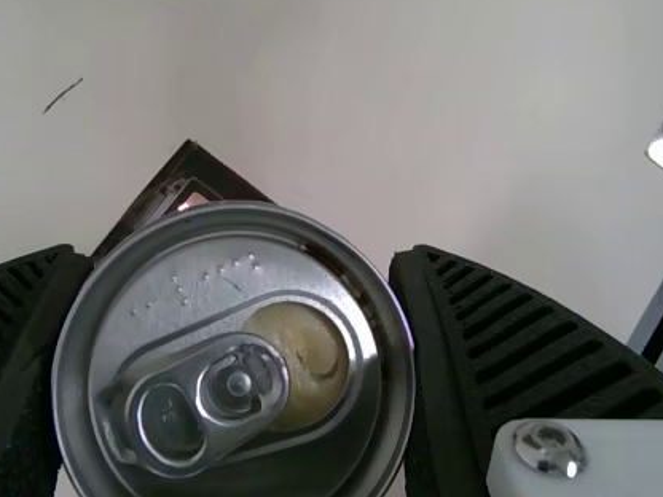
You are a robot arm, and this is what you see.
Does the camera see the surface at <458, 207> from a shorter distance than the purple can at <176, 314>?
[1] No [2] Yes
[1]
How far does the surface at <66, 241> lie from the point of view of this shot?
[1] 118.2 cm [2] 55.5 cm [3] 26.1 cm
[3]
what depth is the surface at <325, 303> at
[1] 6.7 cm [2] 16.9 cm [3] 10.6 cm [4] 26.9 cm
[3]
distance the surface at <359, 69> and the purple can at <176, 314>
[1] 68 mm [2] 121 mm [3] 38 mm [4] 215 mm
[4]
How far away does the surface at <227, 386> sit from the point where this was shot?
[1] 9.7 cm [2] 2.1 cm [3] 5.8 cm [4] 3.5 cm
[1]
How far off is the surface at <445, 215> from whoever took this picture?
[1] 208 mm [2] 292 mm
[2]
